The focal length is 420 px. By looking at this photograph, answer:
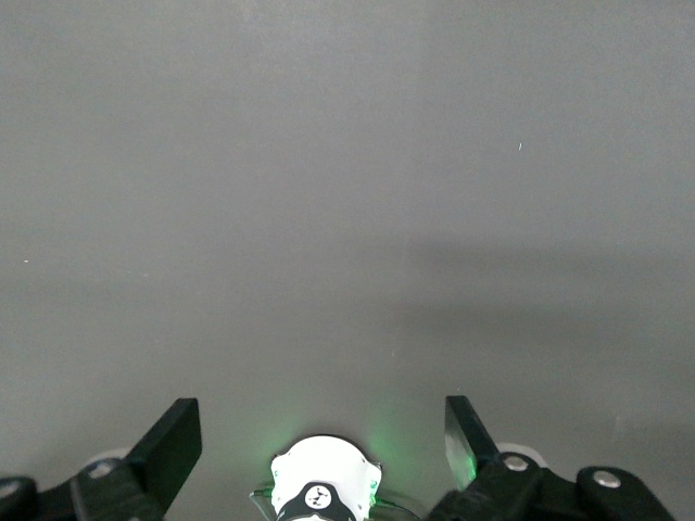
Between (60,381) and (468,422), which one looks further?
(60,381)

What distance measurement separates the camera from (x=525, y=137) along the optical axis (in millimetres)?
519

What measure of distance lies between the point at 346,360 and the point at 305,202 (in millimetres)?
247

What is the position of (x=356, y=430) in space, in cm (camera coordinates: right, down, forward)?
(0.9, 26.8, 68.1)

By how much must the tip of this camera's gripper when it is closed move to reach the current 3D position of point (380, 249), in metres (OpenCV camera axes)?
(0.051, -0.084, 0.415)

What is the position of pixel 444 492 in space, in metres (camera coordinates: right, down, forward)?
(0.159, 0.385, 0.708)

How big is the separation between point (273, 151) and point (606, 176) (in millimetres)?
426

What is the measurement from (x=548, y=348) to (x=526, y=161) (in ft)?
0.897

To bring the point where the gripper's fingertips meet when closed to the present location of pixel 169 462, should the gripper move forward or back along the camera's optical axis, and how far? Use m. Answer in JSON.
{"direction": "back", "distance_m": 0.038}

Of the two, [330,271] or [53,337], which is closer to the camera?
[330,271]

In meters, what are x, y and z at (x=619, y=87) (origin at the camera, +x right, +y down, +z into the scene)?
(0.318, -0.210, 0.493)

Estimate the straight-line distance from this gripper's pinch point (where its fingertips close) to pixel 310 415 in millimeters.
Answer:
548

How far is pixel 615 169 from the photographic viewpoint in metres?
0.523

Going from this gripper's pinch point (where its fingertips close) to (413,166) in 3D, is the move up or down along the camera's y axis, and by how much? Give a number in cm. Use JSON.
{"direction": "up", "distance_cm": 18.9}

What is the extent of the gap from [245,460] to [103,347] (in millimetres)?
301

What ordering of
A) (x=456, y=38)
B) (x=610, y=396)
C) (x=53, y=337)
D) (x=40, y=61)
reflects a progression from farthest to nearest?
(x=53, y=337)
(x=610, y=396)
(x=40, y=61)
(x=456, y=38)

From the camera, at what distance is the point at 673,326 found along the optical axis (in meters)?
0.583

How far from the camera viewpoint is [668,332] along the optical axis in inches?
23.11

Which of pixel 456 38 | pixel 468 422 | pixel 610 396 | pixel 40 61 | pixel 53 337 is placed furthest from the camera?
pixel 53 337

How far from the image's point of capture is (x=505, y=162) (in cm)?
53.0

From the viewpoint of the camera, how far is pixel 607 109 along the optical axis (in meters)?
0.502

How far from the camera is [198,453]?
15.2 centimetres

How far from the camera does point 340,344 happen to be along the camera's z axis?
24.87 inches

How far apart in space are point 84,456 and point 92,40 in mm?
680

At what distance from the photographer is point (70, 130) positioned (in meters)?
0.559

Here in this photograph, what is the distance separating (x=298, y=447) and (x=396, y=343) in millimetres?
253
